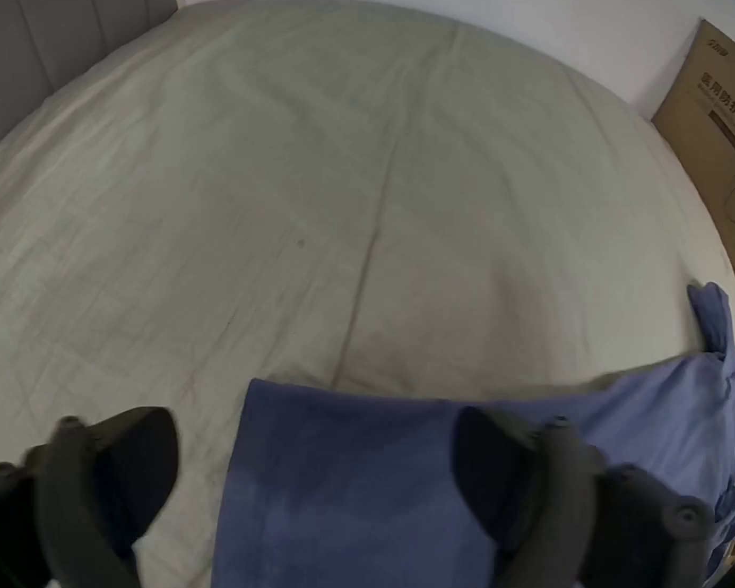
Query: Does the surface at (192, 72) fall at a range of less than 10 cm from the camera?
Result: No.
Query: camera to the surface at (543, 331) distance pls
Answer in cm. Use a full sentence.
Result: By my estimate, the surface at (543, 331) is 16.7 cm from the camera.
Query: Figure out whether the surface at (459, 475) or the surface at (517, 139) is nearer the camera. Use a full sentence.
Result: For the surface at (517, 139) versus the surface at (459, 475), closer to the camera is the surface at (459, 475).
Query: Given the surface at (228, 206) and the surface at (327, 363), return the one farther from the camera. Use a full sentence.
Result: Of the two, the surface at (228, 206) and the surface at (327, 363), the farther is the surface at (228, 206).
